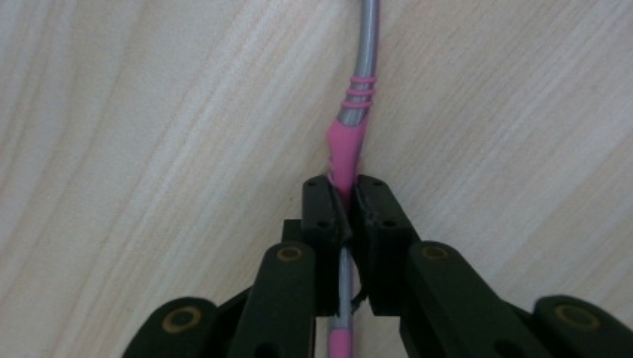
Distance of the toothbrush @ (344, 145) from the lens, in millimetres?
86 millimetres
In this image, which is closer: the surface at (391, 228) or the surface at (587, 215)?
the surface at (391, 228)
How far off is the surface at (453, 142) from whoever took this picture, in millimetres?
105 millimetres
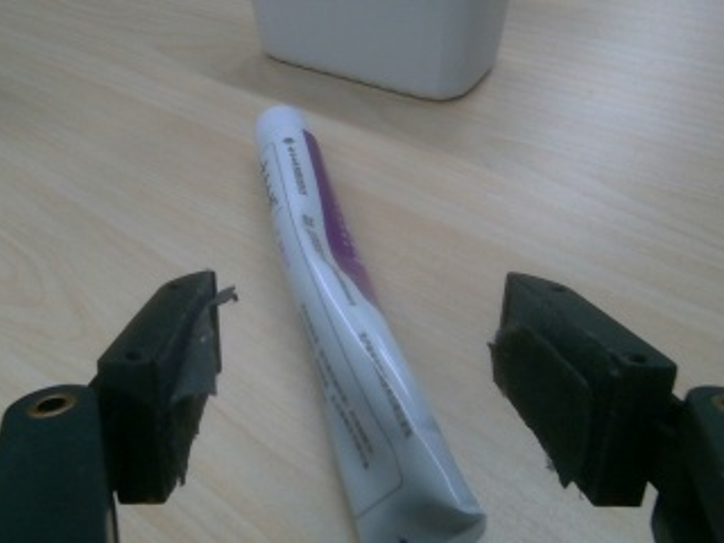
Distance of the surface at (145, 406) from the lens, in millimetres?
65 millimetres
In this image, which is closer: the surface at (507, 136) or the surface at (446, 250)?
the surface at (446, 250)
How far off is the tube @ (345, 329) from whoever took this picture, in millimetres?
137 millimetres
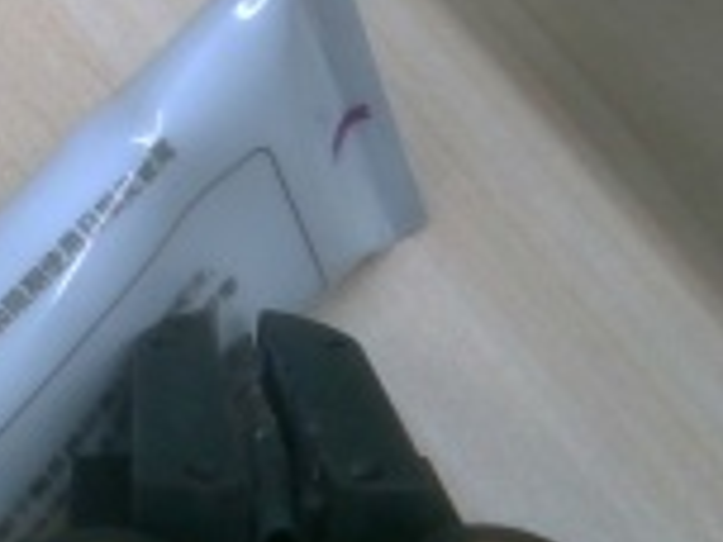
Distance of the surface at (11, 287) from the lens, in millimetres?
85 millimetres
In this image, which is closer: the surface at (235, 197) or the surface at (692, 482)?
the surface at (235, 197)
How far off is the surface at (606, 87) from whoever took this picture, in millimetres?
145 millimetres
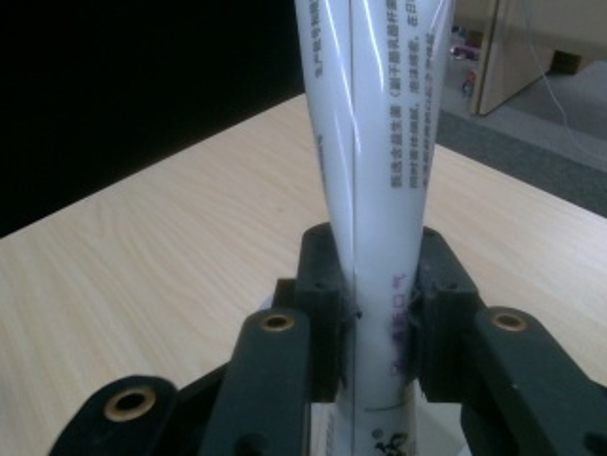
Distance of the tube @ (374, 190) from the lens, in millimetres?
78 millimetres
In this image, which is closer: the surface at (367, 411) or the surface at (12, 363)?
the surface at (367, 411)
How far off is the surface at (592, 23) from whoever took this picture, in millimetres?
1214 millimetres
